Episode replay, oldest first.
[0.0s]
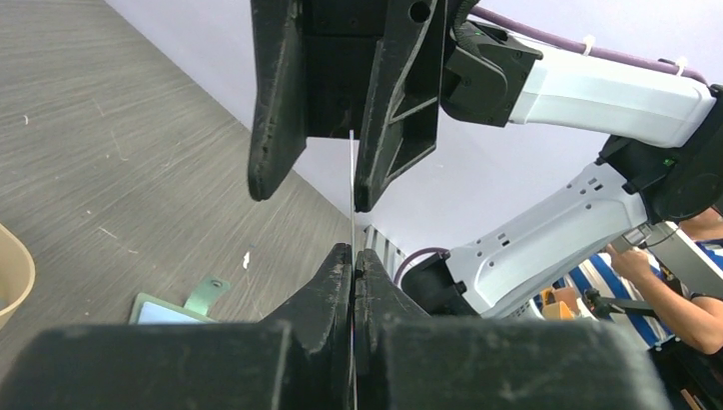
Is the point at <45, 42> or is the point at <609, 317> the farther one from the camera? That would be the point at <609, 317>.
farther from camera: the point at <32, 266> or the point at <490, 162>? The farther one is the point at <490, 162>.
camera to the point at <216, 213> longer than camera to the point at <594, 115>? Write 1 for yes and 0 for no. 1
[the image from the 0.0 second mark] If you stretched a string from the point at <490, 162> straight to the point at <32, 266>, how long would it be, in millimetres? Close to 647 mm.
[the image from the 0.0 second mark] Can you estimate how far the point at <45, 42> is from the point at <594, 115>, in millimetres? Close to 580 mm.
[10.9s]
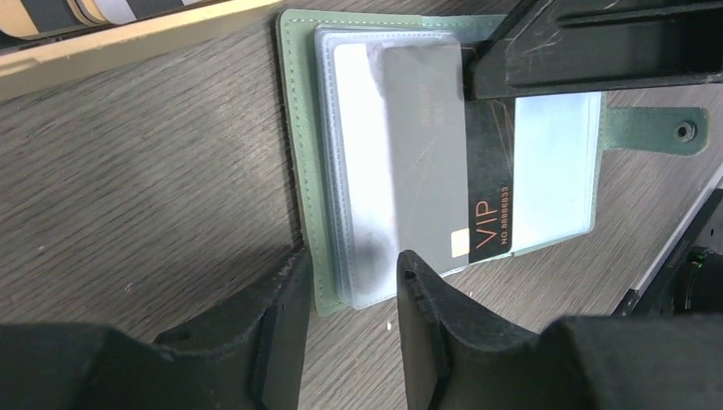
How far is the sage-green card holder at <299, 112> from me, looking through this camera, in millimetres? Estimated at 142 mm.
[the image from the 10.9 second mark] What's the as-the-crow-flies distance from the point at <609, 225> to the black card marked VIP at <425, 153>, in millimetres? approx 184 mm
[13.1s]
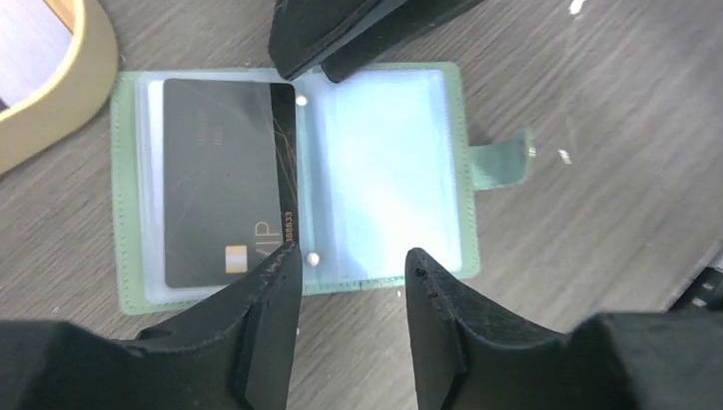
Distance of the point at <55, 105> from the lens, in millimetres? 150 mm, roughly.
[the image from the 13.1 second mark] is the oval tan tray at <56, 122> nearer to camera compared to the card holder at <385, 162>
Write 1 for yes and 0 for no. 1
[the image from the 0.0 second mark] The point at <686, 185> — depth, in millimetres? Depth: 379 mm.
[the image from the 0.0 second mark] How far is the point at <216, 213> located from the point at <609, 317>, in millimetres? That's roughly 1365 mm.
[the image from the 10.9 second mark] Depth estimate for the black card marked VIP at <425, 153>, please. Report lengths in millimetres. Somewhere near 157 mm.
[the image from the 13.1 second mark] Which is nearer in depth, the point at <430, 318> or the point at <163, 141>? The point at <430, 318> is closest.
